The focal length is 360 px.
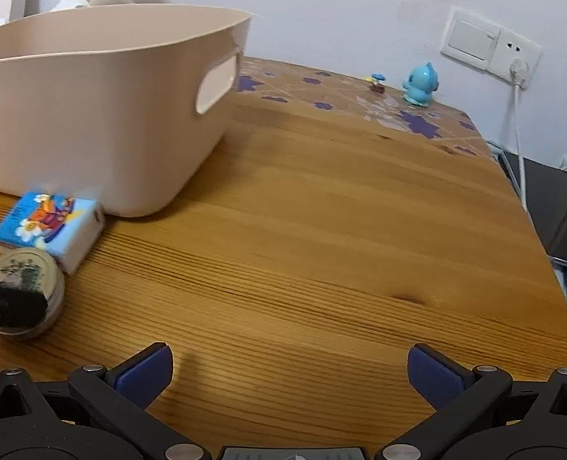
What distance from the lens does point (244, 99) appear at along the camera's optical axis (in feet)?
1.42

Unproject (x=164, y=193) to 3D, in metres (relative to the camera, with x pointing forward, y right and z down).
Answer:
(0.233, -0.078, -0.025)

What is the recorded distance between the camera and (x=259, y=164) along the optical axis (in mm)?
317

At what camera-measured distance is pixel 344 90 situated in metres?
0.52

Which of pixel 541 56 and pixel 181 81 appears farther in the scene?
pixel 541 56

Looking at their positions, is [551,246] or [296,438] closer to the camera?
[296,438]

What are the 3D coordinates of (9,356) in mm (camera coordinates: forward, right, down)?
(148, -147, 63)

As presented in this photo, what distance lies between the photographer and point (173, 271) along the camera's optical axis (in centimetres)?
21.2

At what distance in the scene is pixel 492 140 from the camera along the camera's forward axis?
60.3 centimetres

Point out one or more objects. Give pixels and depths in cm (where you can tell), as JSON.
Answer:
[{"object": "wooden table", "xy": [346, 221], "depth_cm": 27.3}, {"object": "tin", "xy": [27, 285]}]

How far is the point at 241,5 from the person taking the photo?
54.0 centimetres

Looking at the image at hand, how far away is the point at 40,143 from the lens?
0.620 feet

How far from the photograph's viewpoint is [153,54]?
0.16 m

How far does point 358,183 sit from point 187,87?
17.5 cm

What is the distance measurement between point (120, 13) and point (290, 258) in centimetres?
31.5

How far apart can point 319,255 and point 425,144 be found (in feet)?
0.86

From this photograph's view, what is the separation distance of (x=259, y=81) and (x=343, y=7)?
204 mm

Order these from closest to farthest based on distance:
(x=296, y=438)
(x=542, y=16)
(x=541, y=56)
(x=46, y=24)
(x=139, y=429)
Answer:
1. (x=139, y=429)
2. (x=296, y=438)
3. (x=46, y=24)
4. (x=542, y=16)
5. (x=541, y=56)
